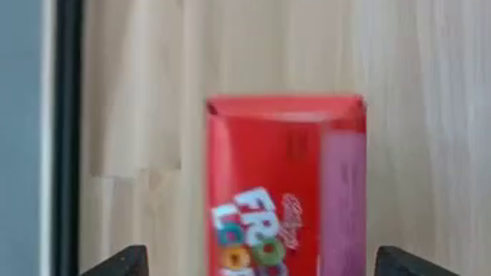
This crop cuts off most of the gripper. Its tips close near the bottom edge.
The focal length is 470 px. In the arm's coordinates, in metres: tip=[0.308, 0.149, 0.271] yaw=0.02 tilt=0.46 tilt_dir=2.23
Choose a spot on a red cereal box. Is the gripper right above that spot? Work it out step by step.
Red cereal box: pixel (288, 240)
Going straight down, the gripper lands at: (267, 263)
Gap right in the image ≈ 0.005 m
Gap up in the image ≈ 0.005 m
Image right, in the arm's axes = (cos(yaw), sin(yaw)) = (cos(0.02), sin(0.02)) = (1.000, 0.020)
Image up, in the arm's axes = (-sin(yaw), cos(yaw)) = (-0.020, 1.000)
Move = gap right × image right + gap up × image up = 0.005 × (1.000, 0.020) + 0.005 × (-0.020, 1.000) = (0.005, 0.005) m
Target = tip + move = (0.308, 0.149) + (0.005, 0.005) = (0.313, 0.154) m
Distance to move = √(0.005² + 0.005²) = 0.007 m
Lined up (within 0.02 m)? 0.007 < 0.02, so yes
